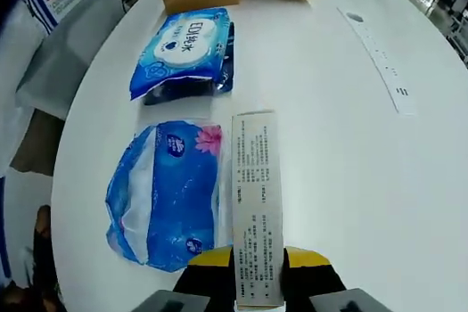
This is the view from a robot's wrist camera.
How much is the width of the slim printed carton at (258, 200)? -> 2.7 cm
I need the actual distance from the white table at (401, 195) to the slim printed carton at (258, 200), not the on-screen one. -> 18.0 cm
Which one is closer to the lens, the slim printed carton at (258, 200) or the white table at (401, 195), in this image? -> the slim printed carton
